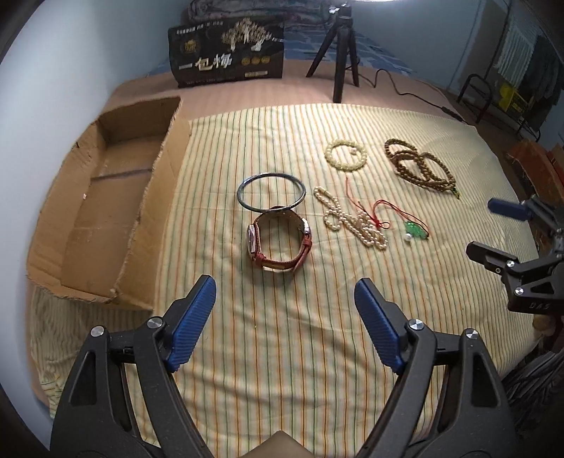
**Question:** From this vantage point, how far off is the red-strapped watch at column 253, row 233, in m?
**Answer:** The camera is separated from the red-strapped watch at column 253, row 233 by 0.184 m.

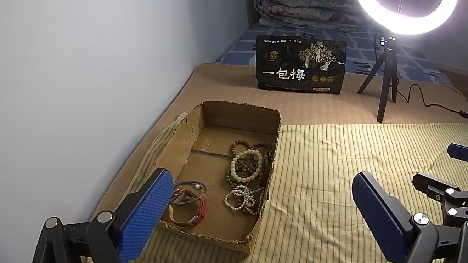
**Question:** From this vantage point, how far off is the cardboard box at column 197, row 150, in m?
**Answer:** The camera is separated from the cardboard box at column 197, row 150 by 0.399 m.

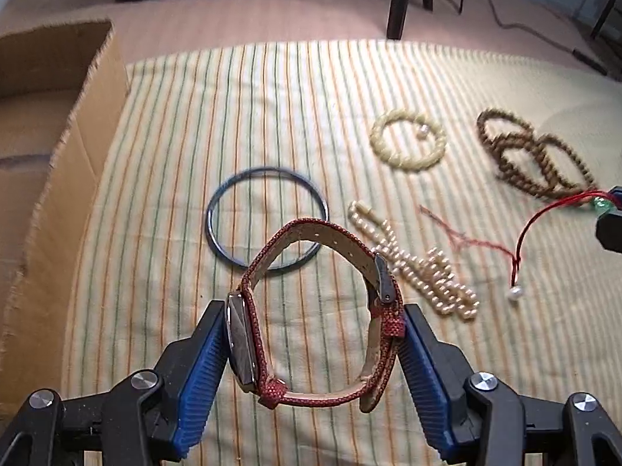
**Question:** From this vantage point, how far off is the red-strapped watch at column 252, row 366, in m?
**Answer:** The camera is separated from the red-strapped watch at column 252, row 366 by 0.099 m.

